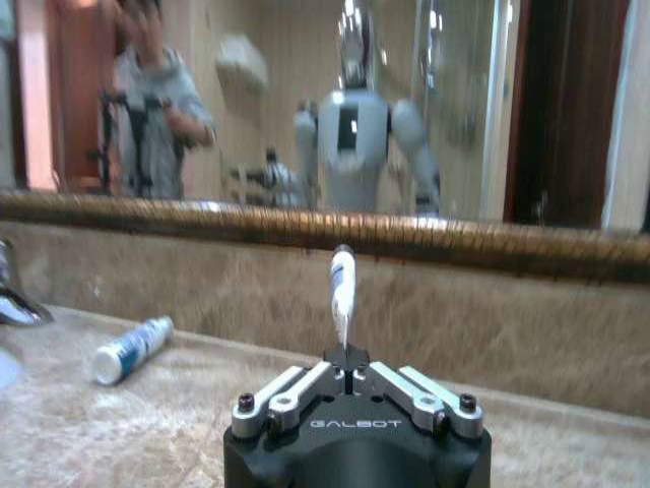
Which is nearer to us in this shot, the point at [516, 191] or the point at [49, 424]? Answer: the point at [49, 424]
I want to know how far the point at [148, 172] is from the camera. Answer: 1.61 meters
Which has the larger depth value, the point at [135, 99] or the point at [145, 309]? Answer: the point at [135, 99]
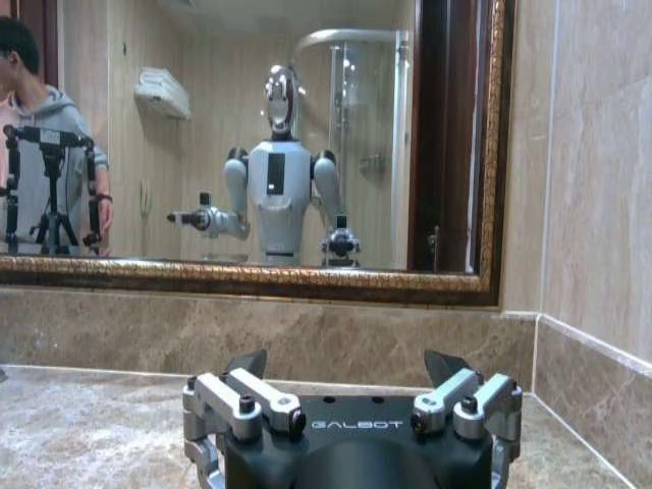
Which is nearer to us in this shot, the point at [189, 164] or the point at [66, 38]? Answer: the point at [66, 38]
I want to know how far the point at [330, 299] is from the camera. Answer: 0.66 meters
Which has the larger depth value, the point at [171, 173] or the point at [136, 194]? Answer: the point at [171, 173]
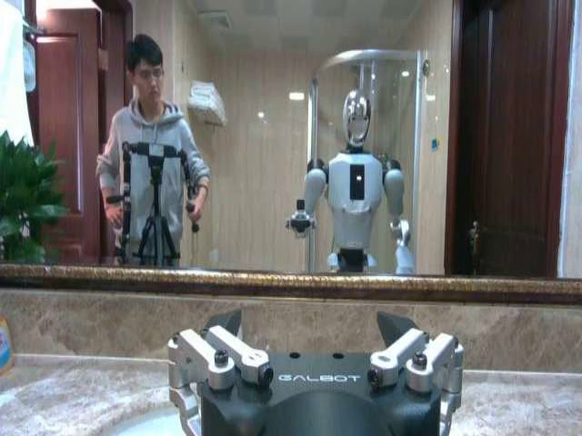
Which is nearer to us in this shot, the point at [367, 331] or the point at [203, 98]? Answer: the point at [367, 331]
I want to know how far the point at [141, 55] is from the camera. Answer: 1.47 meters
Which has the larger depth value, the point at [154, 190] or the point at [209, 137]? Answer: the point at [209, 137]
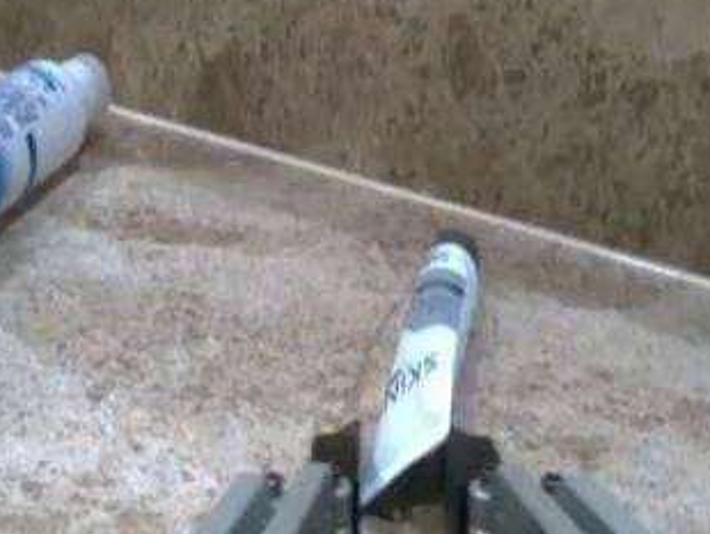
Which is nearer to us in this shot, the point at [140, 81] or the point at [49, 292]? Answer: the point at [49, 292]
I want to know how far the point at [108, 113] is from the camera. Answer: 0.40 meters
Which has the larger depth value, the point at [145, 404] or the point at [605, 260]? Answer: the point at [605, 260]
